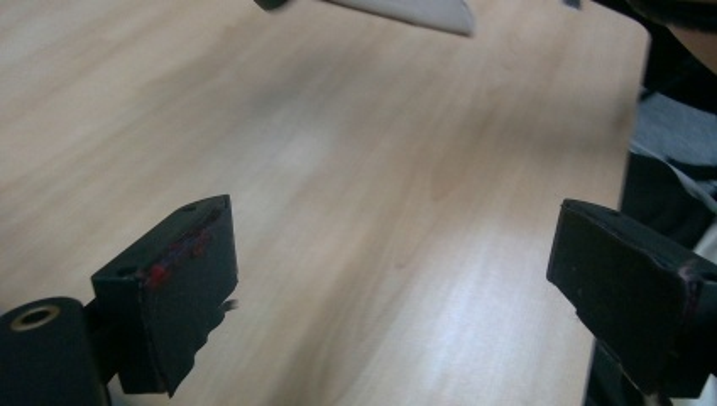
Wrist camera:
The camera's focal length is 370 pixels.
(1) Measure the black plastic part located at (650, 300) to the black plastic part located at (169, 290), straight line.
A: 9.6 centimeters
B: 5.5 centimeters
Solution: A
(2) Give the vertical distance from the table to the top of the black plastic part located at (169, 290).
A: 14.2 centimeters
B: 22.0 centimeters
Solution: A
